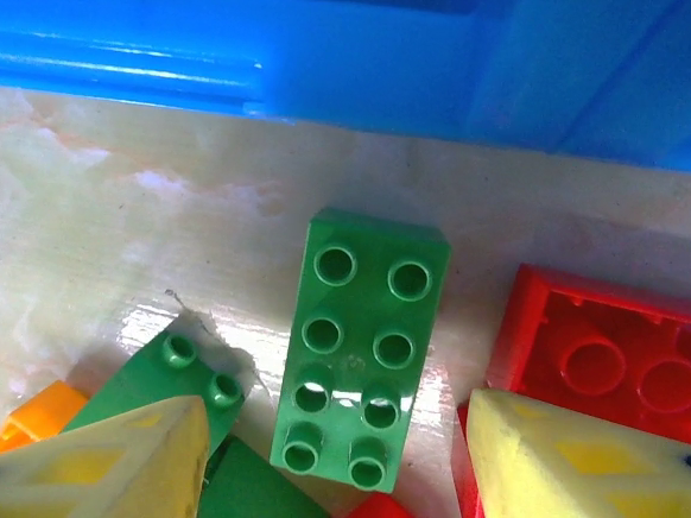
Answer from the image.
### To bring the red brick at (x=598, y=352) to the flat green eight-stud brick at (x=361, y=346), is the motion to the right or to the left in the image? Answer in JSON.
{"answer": "left"}

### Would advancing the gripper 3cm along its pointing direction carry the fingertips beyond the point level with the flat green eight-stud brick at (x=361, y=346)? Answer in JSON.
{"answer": true}

